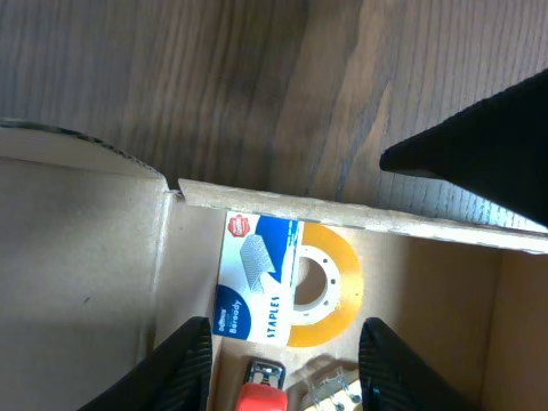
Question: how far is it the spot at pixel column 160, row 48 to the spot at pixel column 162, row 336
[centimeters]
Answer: 14.9 centimeters

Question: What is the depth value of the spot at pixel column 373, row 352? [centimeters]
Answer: 8.0 centimeters

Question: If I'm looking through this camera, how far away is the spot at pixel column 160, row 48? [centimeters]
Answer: 18.5 centimeters

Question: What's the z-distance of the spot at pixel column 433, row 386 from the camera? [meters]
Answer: 0.060 meters

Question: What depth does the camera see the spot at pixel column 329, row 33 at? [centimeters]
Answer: 18.1 centimeters

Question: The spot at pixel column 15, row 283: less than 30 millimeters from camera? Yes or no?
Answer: no

